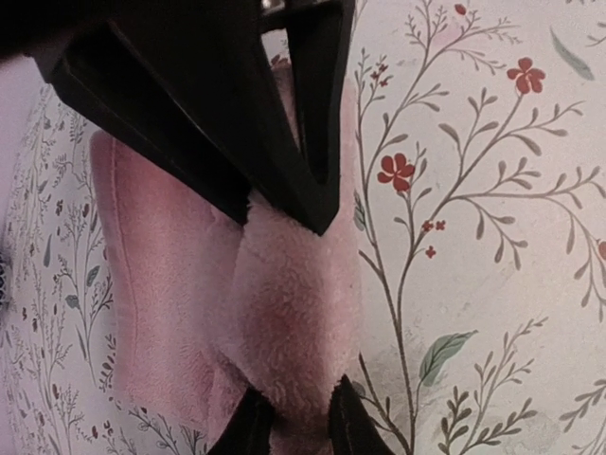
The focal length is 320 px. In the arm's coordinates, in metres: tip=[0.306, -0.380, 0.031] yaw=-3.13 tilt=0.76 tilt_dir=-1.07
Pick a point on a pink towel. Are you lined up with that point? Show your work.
Pink towel: at (266, 291)
Going straight down, the gripper lands at: (301, 386)
Offset right in the picture ~ 0.000 m
Offset up in the picture ~ 0.031 m
Picture right, in the arm's axes = (cos(yaw), sin(yaw)) = (cos(-3.13), sin(-3.13)) = (-1.000, -0.012)
Picture up, in the arm's axes = (-sin(yaw), cos(yaw)) = (0.012, -1.000)
Move = offset right * picture right + offset up * picture up = 0.000 * (-1.000, -0.012) + 0.031 * (0.012, -1.000) = (0.000, -0.031) m
Goal = tip + move = (0.306, -0.380) + (0.000, -0.031) = (0.306, -0.411) m
Length of the move = sqrt(0.000**2 + (-0.031)**2) = 0.031 m
Lined up (within 0.02 m)? 0.031 >= 0.02, so no
